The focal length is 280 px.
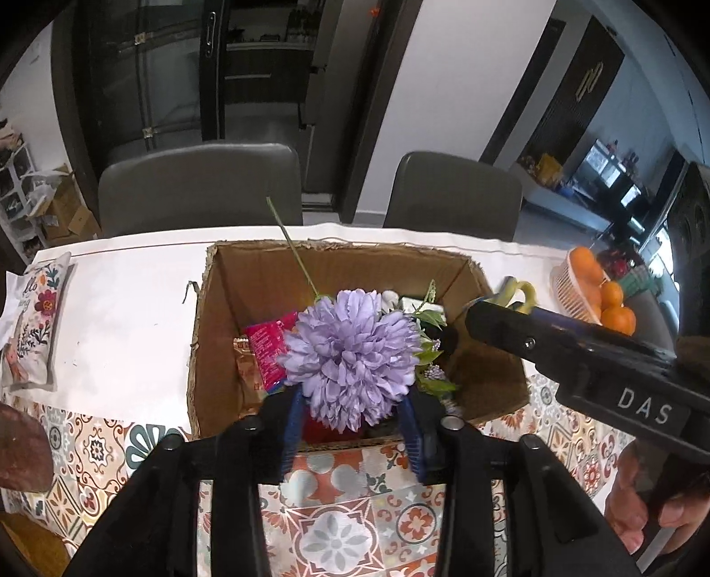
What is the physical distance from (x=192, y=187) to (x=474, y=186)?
54.3 cm

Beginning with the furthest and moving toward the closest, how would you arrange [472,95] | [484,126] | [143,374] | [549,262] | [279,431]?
[484,126] → [472,95] → [549,262] → [143,374] → [279,431]

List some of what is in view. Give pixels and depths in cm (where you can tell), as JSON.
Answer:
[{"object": "open cardboard box", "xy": [212, 321], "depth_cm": 18.0}, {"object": "floral cushion", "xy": [31, 321]}, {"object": "pink packet", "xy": [265, 351], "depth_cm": 23.1}, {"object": "purple artificial flower", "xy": [352, 351], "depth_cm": 9.2}]

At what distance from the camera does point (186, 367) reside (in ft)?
0.876

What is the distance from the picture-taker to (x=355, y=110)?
1.176m

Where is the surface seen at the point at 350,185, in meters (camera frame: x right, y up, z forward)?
(-0.022, 0.532, 1.348)

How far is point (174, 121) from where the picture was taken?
2.988 ft

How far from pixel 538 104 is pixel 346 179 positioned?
6.967ft

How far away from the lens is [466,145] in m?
1.197

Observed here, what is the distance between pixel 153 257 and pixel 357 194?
1.198 metres

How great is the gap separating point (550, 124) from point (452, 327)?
2769mm

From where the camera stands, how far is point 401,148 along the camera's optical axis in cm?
119.4

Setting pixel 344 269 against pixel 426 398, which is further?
pixel 344 269

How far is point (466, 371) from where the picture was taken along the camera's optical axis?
0.822ft

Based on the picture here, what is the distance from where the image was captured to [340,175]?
59.19 inches

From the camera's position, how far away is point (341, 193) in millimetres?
1485

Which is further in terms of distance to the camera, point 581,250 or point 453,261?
point 581,250

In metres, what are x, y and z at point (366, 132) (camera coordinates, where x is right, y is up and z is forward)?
(0.053, 0.705, 1.096)
